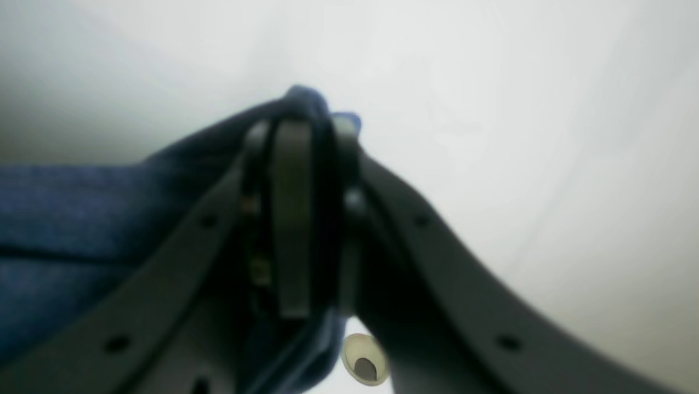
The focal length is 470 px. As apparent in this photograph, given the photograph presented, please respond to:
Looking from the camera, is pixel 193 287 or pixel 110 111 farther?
pixel 110 111

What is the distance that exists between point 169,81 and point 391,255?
47.4 centimetres

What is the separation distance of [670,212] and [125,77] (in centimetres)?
62.5

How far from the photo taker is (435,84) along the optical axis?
0.485 m

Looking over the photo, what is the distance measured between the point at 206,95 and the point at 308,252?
44.8 centimetres

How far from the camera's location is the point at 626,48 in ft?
1.504

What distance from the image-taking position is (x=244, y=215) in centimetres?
8.8

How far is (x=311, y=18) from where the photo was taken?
45.1cm

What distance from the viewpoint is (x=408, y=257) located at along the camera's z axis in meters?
0.076

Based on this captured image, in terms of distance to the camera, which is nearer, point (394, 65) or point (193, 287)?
point (193, 287)

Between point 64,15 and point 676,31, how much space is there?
601 millimetres

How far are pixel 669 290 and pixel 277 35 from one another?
0.567 meters

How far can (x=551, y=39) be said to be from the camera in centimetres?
45.6

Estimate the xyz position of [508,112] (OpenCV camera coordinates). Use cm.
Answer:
(16.6, -8.9, 50.0)

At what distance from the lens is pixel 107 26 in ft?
1.505

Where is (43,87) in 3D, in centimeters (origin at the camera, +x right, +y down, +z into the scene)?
(-34.3, -12.3, 49.3)

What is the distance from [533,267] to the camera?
0.614 metres

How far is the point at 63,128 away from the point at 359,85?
0.351 metres

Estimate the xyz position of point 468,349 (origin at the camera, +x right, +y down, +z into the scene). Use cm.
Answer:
(1.5, 1.9, 6.0)

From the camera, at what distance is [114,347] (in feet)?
0.192

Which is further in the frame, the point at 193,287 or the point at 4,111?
the point at 4,111
